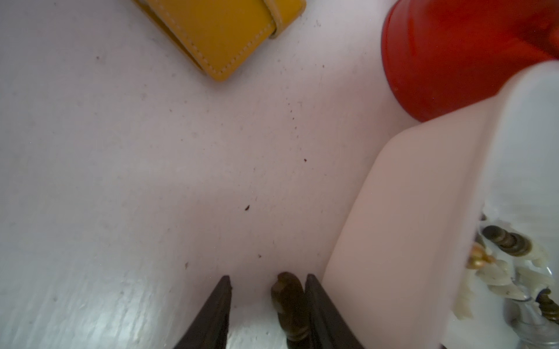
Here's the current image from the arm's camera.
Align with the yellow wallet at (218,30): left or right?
left
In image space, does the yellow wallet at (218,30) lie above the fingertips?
yes
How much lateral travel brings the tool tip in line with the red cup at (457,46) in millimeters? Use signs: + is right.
93
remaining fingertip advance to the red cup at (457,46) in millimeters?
52
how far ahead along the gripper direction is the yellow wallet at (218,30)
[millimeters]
42
